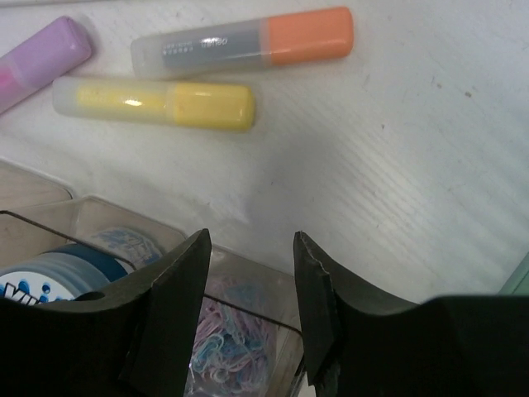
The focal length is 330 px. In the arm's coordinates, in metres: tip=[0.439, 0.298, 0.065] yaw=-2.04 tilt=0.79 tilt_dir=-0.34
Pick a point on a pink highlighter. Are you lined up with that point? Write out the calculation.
Pink highlighter: pixel (59, 47)
Going straight down, the gripper lands at: (263, 224)
Error right in the picture ≈ -0.109 m
Error up in the picture ≈ 0.097 m
Picture right, in the arm's axes = (cos(yaw), sin(yaw)) = (cos(-2.04), sin(-2.04)) = (-0.452, -0.892)
Picture up, in the arm's axes = (-sin(yaw), cos(yaw)) = (0.892, -0.452)
Move = error right × picture right + error up × picture up = -0.109 × (-0.452, -0.892) + 0.097 × (0.892, -0.452) = (0.136, 0.053) m
Goal = tip + move = (0.439, 0.298) + (0.136, 0.053) = (0.575, 0.351) m
Length of the move = √(0.136² + 0.053²) = 0.146 m
Lined up (within 0.02 m)? 0.146 ≥ 0.02, so no
